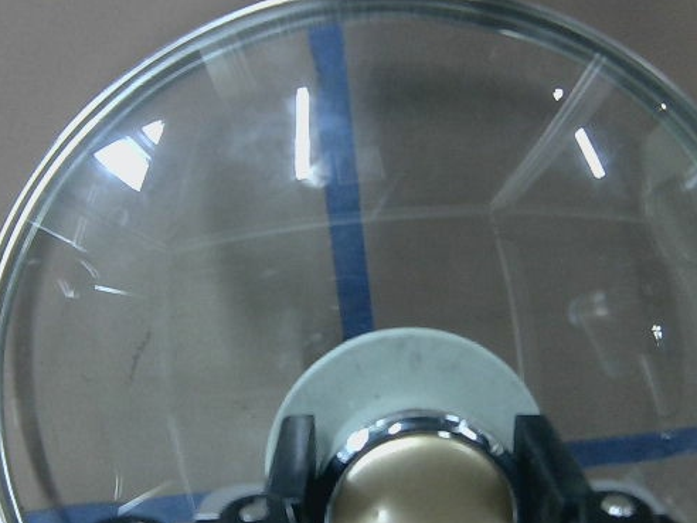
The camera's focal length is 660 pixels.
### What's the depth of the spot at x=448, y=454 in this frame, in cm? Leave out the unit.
13.0

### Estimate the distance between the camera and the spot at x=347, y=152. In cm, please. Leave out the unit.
20.6

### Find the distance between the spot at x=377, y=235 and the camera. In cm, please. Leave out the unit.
21.0

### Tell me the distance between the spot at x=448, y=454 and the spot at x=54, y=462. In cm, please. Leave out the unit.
15.2

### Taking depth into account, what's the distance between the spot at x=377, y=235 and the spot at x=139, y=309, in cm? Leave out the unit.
7.9

